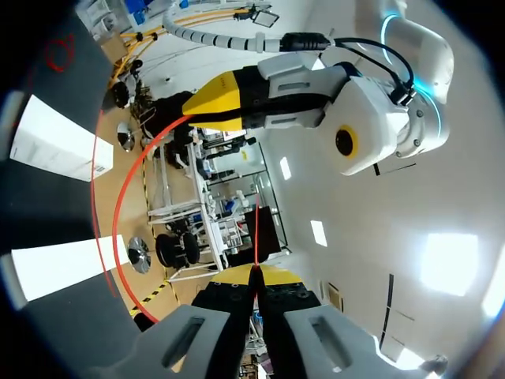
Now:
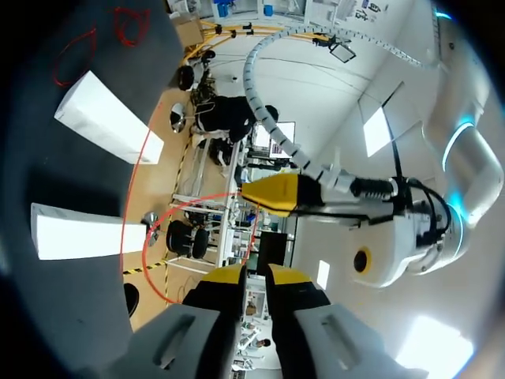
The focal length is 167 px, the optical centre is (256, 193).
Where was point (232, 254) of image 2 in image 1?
[225, 246]
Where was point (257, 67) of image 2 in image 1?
[186, 60]
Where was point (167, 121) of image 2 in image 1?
[117, 143]
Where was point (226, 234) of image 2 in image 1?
[212, 229]
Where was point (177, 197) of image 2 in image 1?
[152, 213]
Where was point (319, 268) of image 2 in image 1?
[313, 229]
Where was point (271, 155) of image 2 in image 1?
[226, 139]
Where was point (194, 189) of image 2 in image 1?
[165, 199]
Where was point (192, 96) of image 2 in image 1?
[133, 111]
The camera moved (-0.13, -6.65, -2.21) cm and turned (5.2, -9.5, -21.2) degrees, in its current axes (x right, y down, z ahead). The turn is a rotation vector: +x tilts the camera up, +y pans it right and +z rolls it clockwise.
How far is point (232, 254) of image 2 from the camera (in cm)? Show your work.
Same point in image 1: (225, 246)
Lens distortion: small
Corrected for the turn = (225, 246) rotated by (-5.2, 9.5, 21.2) degrees = (232, 251)
Parallax in y = 251 - 254 = -3 px, too small to triangulate
Depth: about 196.6 cm
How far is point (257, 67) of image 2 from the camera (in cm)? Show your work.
Same point in image 1: (186, 60)
Lens distortion: too large to triangulate
Depth: about 200.6 cm
